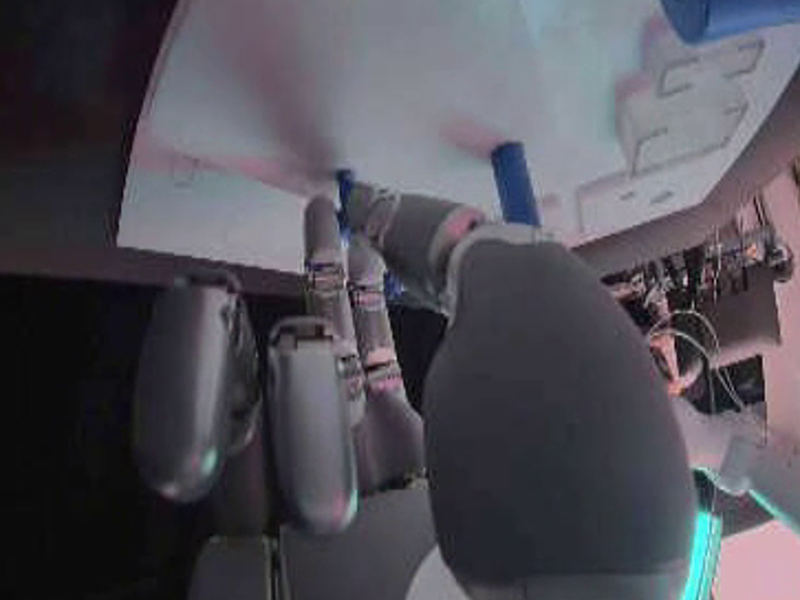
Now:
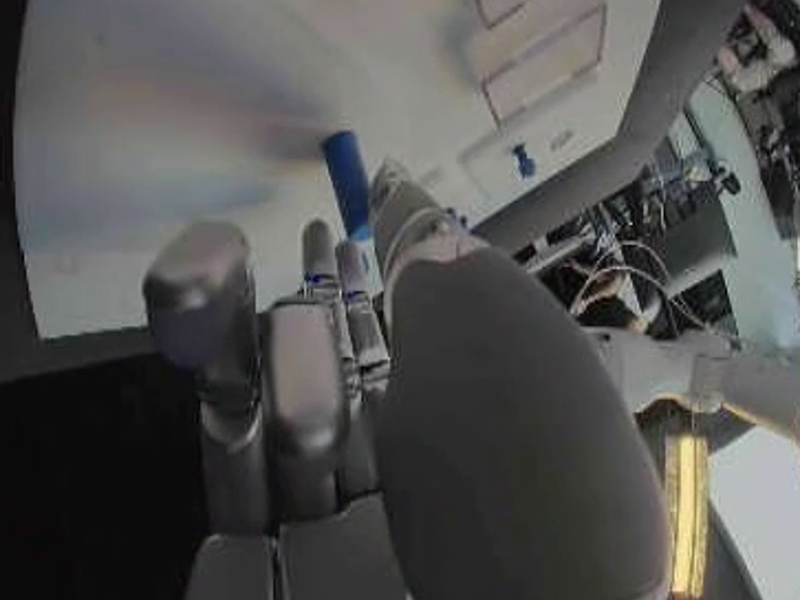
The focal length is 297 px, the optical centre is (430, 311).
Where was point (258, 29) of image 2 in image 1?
[489, 19]
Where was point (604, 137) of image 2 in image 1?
[693, 202]
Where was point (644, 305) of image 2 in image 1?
[682, 369]
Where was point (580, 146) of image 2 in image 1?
[671, 206]
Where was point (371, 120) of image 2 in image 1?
[532, 139]
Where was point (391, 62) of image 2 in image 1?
[570, 94]
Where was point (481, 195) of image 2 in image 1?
[578, 224]
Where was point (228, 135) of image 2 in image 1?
[413, 105]
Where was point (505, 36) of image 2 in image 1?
[667, 107]
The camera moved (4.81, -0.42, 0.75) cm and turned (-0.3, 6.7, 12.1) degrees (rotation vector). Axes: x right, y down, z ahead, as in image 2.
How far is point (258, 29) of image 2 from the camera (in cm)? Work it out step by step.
Same point in image 1: (489, 19)
Lens distortion: too large to triangulate
Depth by eye ≈ 6.8 cm
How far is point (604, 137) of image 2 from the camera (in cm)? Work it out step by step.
Same point in image 1: (693, 202)
Lens distortion: too large to triangulate
Depth by eye ≈ 27.8 cm
